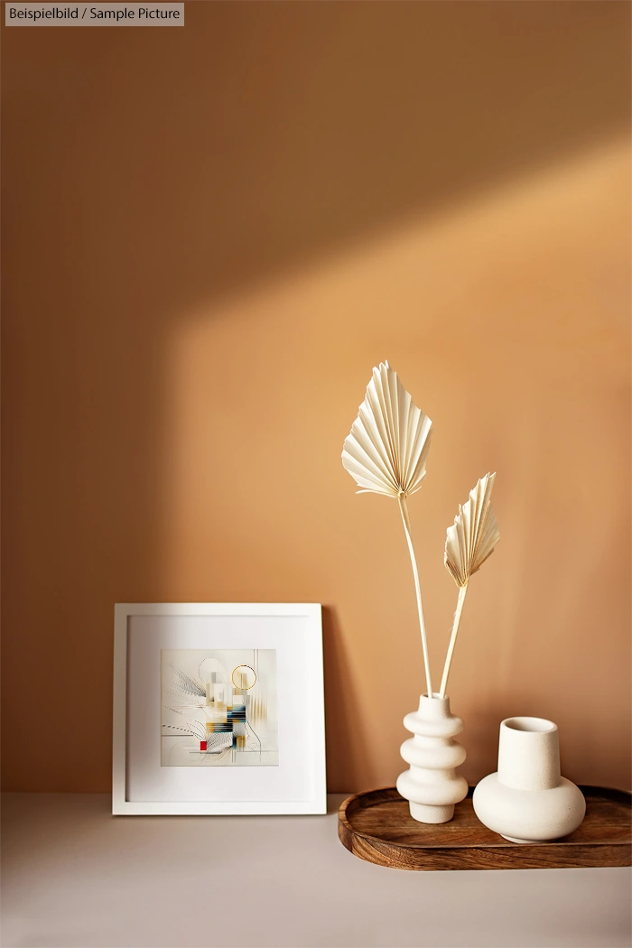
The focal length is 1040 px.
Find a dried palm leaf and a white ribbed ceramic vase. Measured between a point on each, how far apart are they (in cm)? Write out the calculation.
Dried palm leaf: at (390, 456), depth ≈ 121.8 cm
White ribbed ceramic vase: at (432, 761), depth ≈ 120.1 cm
Offset across the image ≈ 35.7 cm
Depth offset = 121.8 − 120.1 = 1.7 cm
Straight-line distance = √(offset across the image² + depth offset²) = √(35.7² + 1.7²) = 35.7 cm
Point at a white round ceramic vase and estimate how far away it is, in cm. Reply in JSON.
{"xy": [529, 785], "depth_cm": 116.8}
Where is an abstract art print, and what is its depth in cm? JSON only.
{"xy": [218, 708], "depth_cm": 130.9}
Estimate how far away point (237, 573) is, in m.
1.34
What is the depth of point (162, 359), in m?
1.35
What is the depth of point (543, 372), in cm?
133.5
